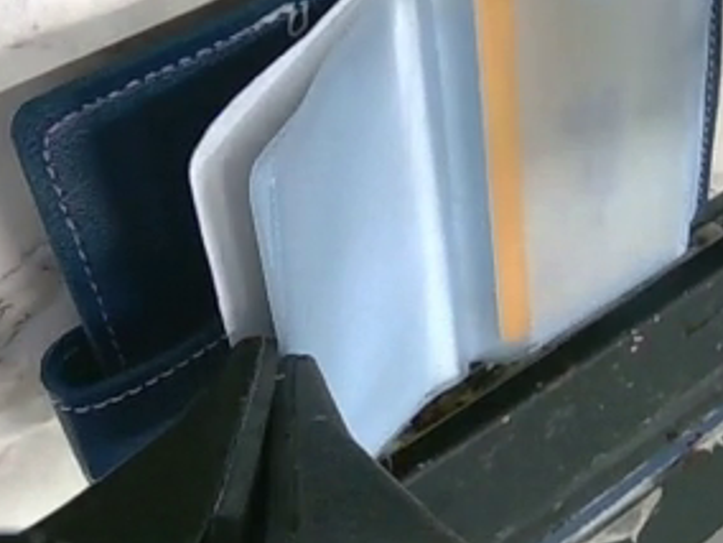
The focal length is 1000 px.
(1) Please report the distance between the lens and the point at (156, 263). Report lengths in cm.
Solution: 16.0 cm
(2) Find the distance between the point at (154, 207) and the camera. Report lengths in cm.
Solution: 15.5 cm
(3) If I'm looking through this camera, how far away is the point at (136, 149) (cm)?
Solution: 14.8 cm
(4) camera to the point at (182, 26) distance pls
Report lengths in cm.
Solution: 15.0 cm
